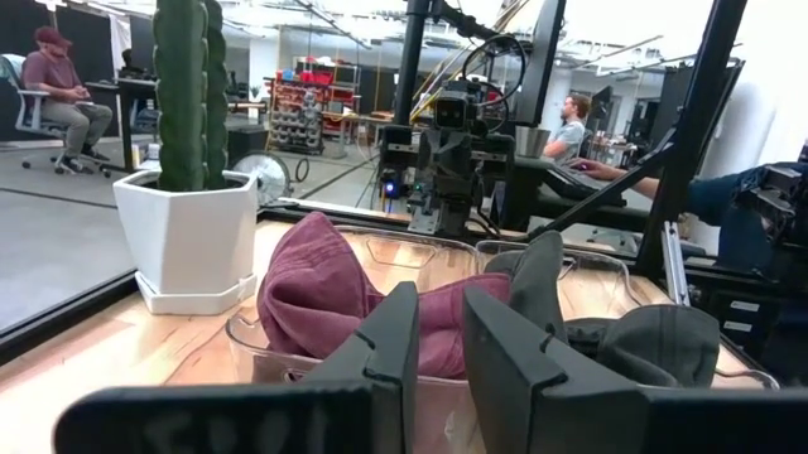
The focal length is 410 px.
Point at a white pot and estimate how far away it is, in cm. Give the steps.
Position in the image: (190, 228)
Edge pixels: (128, 242), (253, 242)
Span in pixels = 253 - 128 = 125 px
Physical span ~ 14.1 cm
Distance from the camera = focal length * physical span / span in pixels = 410 * 14.1 / 125 = 46.2 cm
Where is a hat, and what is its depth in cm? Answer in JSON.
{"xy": [46, 35], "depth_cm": 411.7}
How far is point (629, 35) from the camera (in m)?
4.195
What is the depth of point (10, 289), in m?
2.048
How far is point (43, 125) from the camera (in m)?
4.271
